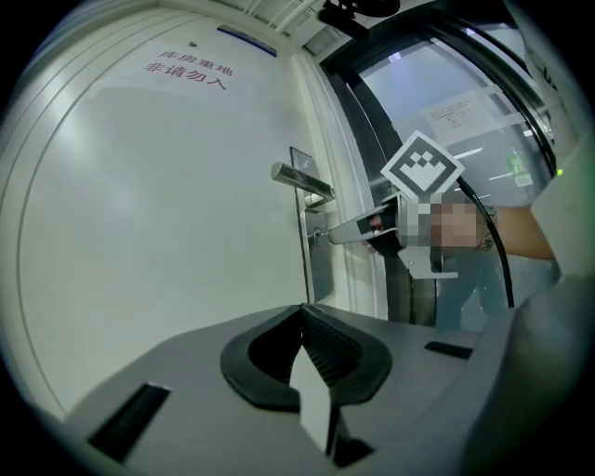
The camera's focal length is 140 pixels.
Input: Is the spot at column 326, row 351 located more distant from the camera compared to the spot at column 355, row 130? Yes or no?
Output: no
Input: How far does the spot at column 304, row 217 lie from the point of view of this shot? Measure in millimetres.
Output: 260 mm
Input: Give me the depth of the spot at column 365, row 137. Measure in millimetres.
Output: 569 mm
